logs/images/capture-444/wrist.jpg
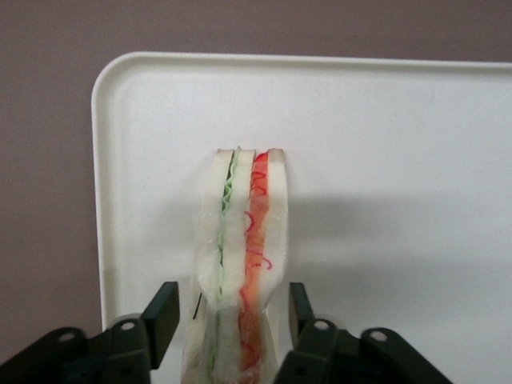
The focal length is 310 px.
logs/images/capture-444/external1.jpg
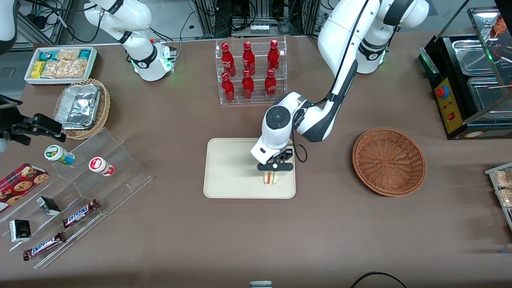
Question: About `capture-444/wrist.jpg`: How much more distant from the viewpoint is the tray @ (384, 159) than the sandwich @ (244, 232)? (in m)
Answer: about 0.063 m

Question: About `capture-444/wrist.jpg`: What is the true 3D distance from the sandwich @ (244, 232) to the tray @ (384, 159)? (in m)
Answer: about 0.125 m

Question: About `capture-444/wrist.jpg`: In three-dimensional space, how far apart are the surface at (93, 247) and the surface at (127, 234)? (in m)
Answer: about 0.028 m

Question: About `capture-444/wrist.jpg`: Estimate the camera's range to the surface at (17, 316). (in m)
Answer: about 0.232 m

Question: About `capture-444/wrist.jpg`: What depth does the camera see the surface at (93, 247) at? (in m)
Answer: about 0.227 m

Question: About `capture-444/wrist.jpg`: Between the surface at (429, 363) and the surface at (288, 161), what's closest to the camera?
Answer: the surface at (429, 363)

